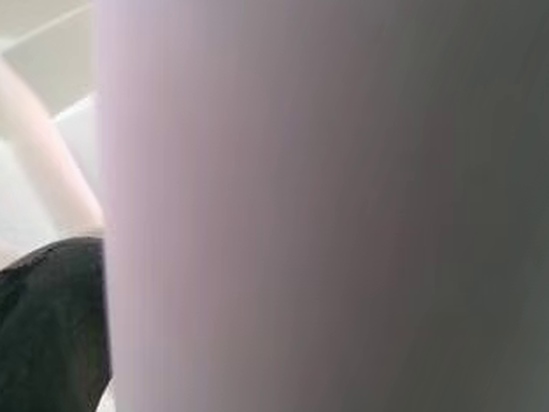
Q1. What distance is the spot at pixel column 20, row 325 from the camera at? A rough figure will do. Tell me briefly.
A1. 3 in.

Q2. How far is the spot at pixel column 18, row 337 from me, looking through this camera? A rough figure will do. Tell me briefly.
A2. 3 in from the camera.

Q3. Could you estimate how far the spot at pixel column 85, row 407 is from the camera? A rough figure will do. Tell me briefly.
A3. Depth: 3 in.

